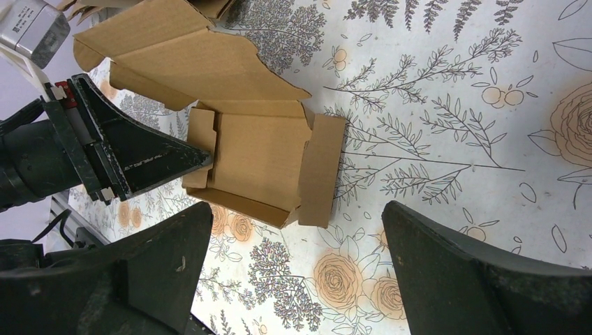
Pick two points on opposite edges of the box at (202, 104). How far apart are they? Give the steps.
Physical span ≈ 18.2 cm
Edge pixels: (104, 22), (330, 210)
Apparent span = √((330 - 104)² + (210 - 22)²) = 294 px
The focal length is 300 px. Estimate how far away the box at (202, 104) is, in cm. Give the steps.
Distance from the camera = focal length · physical span / apparent span = 300 · 18.2 / 294 = 18.6 cm
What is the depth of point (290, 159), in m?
0.25
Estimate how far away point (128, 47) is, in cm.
19.4
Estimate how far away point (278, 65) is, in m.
0.26
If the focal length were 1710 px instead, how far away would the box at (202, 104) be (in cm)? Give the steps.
Distance from the camera = focal length · physical span / apparent span = 1710 · 18.2 / 294 = 105.9 cm
